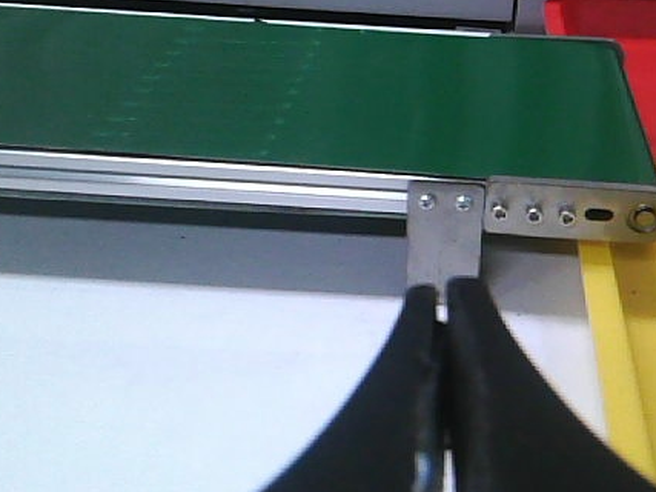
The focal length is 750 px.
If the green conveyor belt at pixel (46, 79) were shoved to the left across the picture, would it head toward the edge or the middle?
The edge.
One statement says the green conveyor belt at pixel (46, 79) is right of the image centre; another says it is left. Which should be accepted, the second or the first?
The second.
